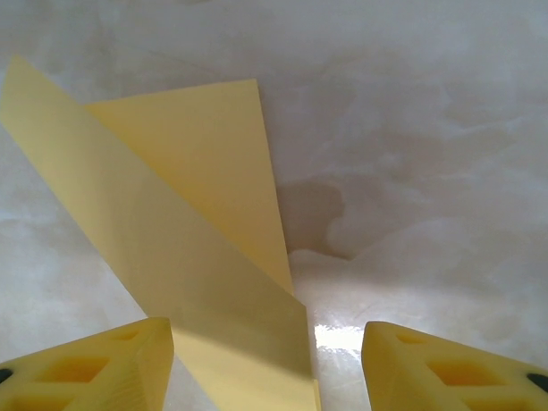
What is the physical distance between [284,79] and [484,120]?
6.2 centimetres

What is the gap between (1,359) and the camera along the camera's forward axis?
0.464 feet

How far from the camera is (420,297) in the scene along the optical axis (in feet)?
0.392

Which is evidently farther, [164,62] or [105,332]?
[164,62]

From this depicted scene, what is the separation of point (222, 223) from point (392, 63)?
73mm

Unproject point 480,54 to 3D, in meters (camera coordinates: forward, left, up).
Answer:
(0.105, -0.061, 0.045)

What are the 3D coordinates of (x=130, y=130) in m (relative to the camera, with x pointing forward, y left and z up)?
(0.111, 0.046, 0.024)

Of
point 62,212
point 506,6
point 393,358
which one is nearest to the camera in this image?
point 393,358

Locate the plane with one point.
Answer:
[190, 224]

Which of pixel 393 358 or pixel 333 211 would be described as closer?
pixel 393 358

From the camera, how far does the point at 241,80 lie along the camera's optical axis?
112mm

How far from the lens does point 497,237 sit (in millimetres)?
114

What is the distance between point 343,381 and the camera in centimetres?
12.8

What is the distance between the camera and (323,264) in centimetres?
12.1

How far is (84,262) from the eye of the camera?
130 millimetres

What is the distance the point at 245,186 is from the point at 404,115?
0.179ft

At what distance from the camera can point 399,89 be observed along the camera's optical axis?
10.9cm

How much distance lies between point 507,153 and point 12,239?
0.577ft
